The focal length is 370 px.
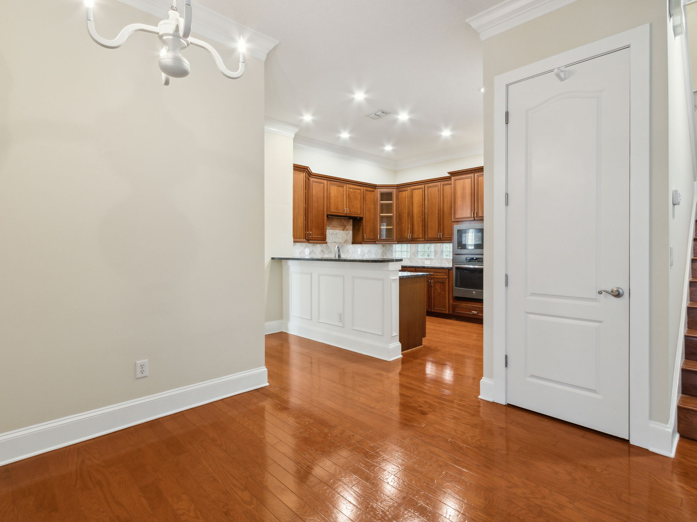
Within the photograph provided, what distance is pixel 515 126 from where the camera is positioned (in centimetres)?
258

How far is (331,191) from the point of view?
6.25 metres

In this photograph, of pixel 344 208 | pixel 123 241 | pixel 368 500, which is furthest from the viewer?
pixel 344 208

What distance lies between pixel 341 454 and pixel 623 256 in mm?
2017

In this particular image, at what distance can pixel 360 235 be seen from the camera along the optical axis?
6988 millimetres

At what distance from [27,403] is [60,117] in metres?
1.63

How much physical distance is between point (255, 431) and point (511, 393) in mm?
1809

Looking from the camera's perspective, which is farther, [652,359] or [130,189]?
[130,189]

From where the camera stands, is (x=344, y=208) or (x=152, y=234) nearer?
(x=152, y=234)

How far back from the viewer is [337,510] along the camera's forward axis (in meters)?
1.62

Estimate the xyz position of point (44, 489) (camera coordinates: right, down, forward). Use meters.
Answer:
(-1.45, 1.10, 1.84)

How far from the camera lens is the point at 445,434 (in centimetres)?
228

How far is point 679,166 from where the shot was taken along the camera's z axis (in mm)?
2401

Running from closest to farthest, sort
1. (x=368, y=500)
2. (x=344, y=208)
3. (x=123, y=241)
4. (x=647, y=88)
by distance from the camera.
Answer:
(x=368, y=500) → (x=647, y=88) → (x=123, y=241) → (x=344, y=208)

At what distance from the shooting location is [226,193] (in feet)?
9.59

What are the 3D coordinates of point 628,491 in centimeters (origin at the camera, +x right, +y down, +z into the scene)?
(132, 109, 167)

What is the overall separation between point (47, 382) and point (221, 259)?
125 cm

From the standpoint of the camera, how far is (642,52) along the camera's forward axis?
2.03 meters

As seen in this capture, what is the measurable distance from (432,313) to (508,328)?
12.8ft

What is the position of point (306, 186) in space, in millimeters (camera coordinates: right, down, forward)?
(-648, -1164, 5786)

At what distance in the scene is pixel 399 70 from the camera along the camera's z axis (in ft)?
11.9

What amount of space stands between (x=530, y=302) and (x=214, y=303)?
234cm

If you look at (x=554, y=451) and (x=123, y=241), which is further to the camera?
(x=123, y=241)
